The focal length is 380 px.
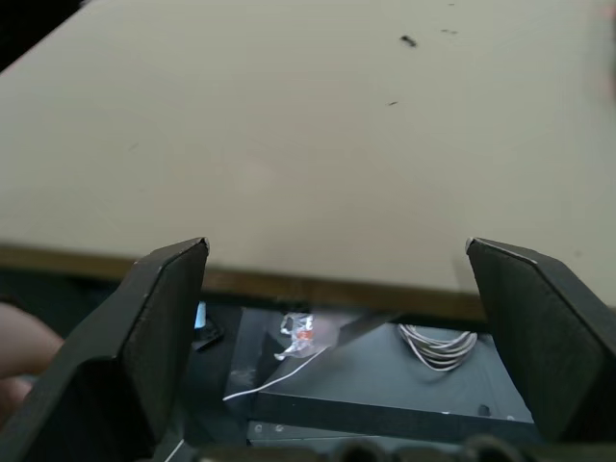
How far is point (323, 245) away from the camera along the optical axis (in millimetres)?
129

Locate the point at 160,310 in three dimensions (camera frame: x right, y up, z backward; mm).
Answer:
(-27, -14, -70)

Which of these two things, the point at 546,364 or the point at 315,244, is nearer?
the point at 546,364

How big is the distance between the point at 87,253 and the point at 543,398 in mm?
139

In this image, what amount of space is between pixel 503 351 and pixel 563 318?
2.2cm

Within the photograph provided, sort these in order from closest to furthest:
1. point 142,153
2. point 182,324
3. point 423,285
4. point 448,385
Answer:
point 182,324, point 423,285, point 142,153, point 448,385

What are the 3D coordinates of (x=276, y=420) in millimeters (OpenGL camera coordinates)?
(-67, -404, -813)

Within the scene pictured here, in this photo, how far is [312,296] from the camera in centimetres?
12.3

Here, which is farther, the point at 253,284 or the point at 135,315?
the point at 253,284

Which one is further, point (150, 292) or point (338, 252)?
point (338, 252)

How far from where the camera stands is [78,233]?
13.8 centimetres

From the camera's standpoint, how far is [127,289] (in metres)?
0.070

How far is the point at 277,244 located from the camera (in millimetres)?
129

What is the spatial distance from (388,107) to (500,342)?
12.5 cm

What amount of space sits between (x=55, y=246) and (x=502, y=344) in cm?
14.5

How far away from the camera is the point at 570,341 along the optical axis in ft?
0.212

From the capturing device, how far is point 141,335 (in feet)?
0.207

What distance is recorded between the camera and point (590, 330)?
0.200ft

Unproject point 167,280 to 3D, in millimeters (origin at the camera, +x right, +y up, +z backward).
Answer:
(-28, -10, -75)

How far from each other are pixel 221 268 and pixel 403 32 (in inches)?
7.85

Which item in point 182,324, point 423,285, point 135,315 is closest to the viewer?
point 135,315

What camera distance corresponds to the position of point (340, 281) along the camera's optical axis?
4.77 inches

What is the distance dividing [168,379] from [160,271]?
0.070 feet
